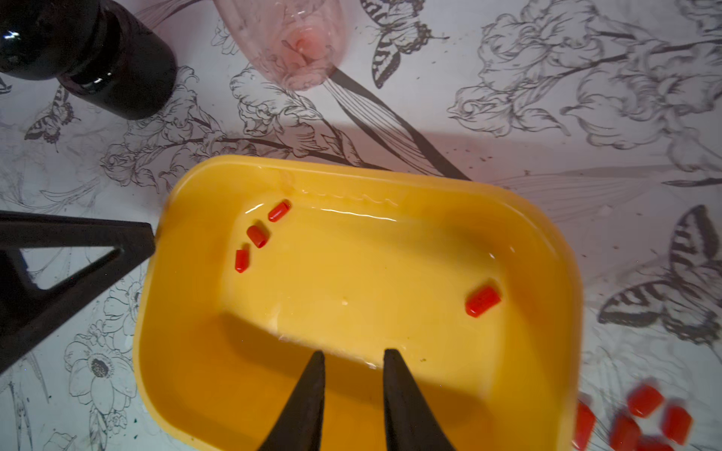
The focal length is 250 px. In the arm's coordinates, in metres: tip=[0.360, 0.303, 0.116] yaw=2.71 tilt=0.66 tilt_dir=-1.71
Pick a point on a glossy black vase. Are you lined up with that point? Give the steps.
Glossy black vase: at (81, 41)
Spot straight below the gripper: (385, 315)
Error right in the image ≈ -0.229 m
Error up in the image ≈ 0.196 m
Image right, in the arm's axes = (cos(yaw), sin(yaw)) = (cos(2.71), sin(2.71)) = (-0.908, 0.418)
Image up, in the arm's axes = (-sin(yaw), cos(yaw)) = (-0.418, -0.908)
Move = error right × image right + error up × image up = -0.229 × (-0.908, 0.418) + 0.196 × (-0.418, -0.908) = (0.126, -0.274) m
Goal = tip + move = (0.360, 0.303) + (0.126, -0.274) = (0.486, 0.029) m
Distance to move = √(0.126² + (-0.274)²) = 0.302 m
Lined up (within 0.02 m)? 0.302 ≥ 0.02, so no
